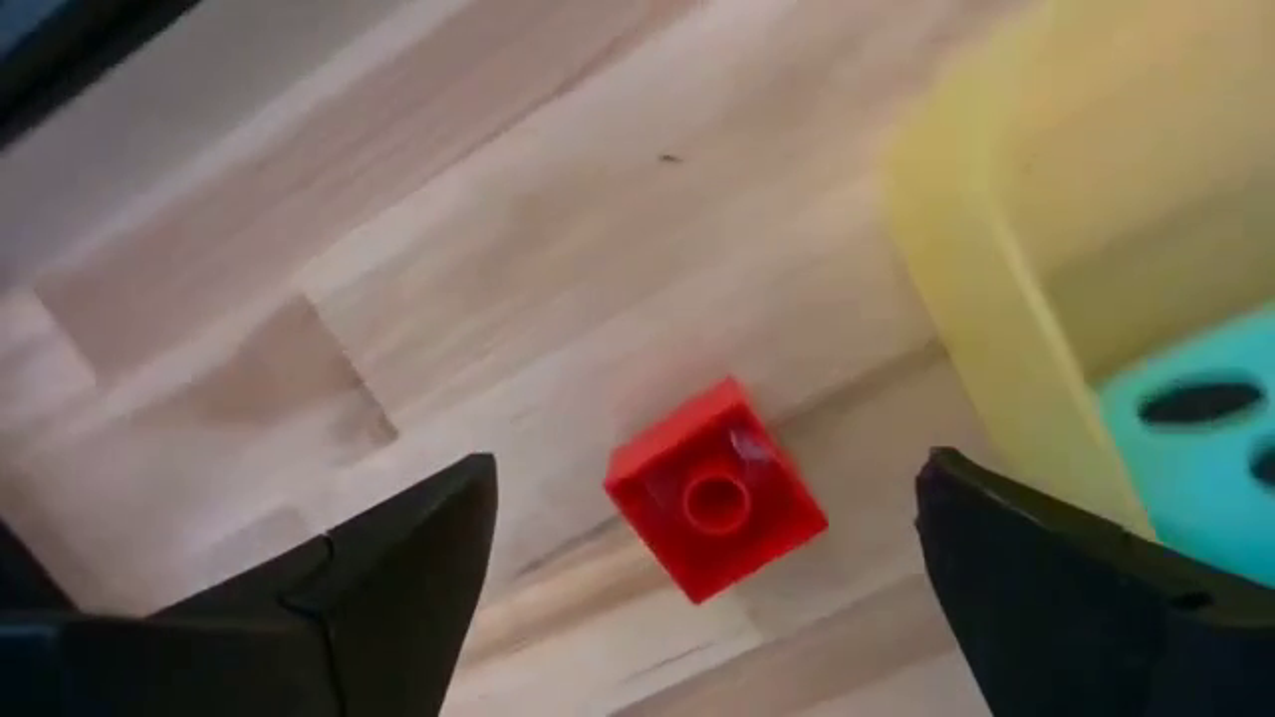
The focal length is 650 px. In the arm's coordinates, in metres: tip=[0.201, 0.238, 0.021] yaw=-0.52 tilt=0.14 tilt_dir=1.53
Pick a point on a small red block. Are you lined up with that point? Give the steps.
Small red block: at (712, 488)
Where the gripper would land: (701, 447)
Offset right in the picture ≈ 0.002 m
Offset up in the picture ≈ -0.009 m
Picture right, in the arm's axes = (cos(yaw), sin(yaw)) = (cos(-0.52), sin(-0.52)) = (0.868, -0.497)
Picture up, in the arm's axes = (-sin(yaw), cos(yaw)) = (0.497, 0.868)
Move = offset right × picture right + offset up × picture up = 0.002 × (0.868, -0.497) + (-0.009) × (0.497, 0.868) = (-0.003, -0.009) m
New position = tip + move = (0.201, 0.238) + (-0.003, -0.009) = (0.198, 0.229) m
Length of the move = √((-0.003)² + (-0.009)²) = 0.009 m
Lined up (within 0.02 m)? 0.009 < 0.02, so yes
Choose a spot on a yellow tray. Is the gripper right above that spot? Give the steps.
Yellow tray: at (999, 299)
Where the gripper would land: (701, 447)
Offset right in the picture ≈ 0.061 m
Offset up in the picture ≈ 0.027 m
Picture right, in the arm's axes = (cos(yaw), sin(yaw)) = (cos(-0.52), sin(-0.52)) = (0.868, -0.497)
Picture up, in the arm's axes = (-sin(yaw), cos(yaw)) = (0.497, 0.868)
Move = offset right × picture right + offset up × picture up = 0.061 × (0.868, -0.497) + 0.027 × (0.497, 0.868) = (0.066, -0.007) m
New position = tip + move = (0.201, 0.238) + (0.066, -0.007) = (0.267, 0.231) m
Length of the move = √(0.066² + (-0.007)²) = 0.066 m
Lined up (within 0.02 m)? 0.066 ≥ 0.02, so no
